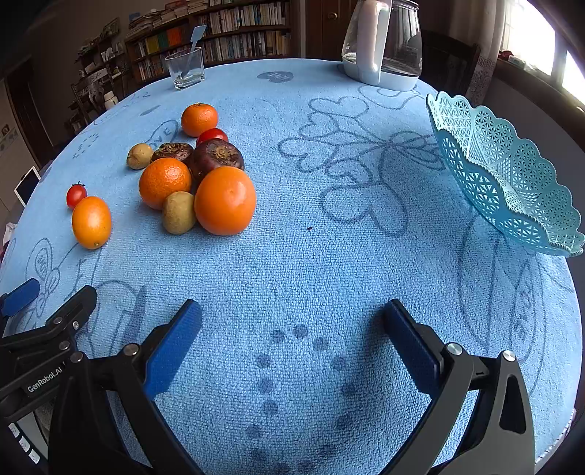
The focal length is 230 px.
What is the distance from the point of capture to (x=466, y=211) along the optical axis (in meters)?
0.142

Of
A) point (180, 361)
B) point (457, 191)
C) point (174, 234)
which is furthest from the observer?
point (457, 191)

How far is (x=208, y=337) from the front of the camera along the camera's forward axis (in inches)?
3.96

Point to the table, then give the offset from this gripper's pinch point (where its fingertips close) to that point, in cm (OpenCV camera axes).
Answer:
(329, 256), offset (2.1, -2.7, -0.4)

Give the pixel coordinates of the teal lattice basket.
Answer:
[512,175]

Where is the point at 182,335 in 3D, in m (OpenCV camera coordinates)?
(-0.047, 0.042, 0.084)

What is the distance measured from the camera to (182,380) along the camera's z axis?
0.085 m

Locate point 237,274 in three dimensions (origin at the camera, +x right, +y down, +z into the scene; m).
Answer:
(-0.029, 0.019, 0.121)

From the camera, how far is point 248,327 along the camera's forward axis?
104mm

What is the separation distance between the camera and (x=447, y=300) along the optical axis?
0.105 metres

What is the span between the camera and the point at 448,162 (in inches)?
5.39

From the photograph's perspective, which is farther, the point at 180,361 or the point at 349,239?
the point at 349,239

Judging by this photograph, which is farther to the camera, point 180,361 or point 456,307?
point 456,307

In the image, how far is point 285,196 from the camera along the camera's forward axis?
0.495 ft

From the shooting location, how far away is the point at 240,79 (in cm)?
30.9

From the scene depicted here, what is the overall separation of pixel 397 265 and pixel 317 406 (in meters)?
0.088

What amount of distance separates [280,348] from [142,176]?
0.138 metres

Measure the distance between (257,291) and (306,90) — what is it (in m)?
0.273

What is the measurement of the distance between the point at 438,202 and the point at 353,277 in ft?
0.327
